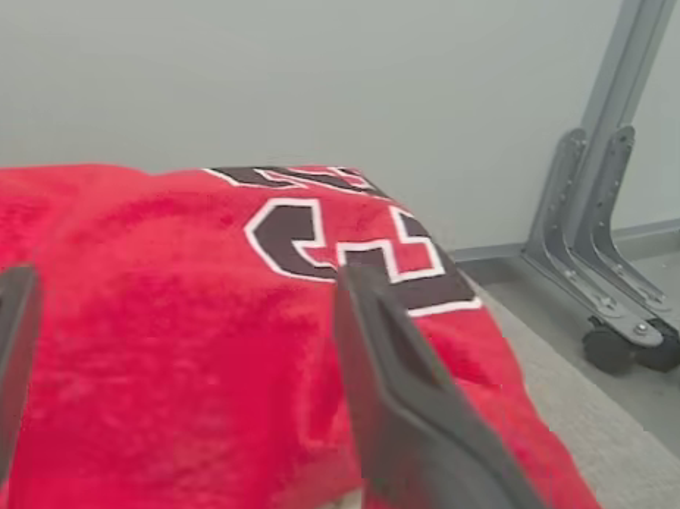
Input: Could you estimate how far pixel (550, 71) is from the camera (inches)?
Output: 35.8
Input: Roughly how far is pixel (469, 213) from pixel (298, 499) in the actual scene (inches)?
Output: 32.5
Input: Find a folded red jersey and give the pixel. It may not be in the frame, in which case answer 'skip'.
Output: (143, 426)
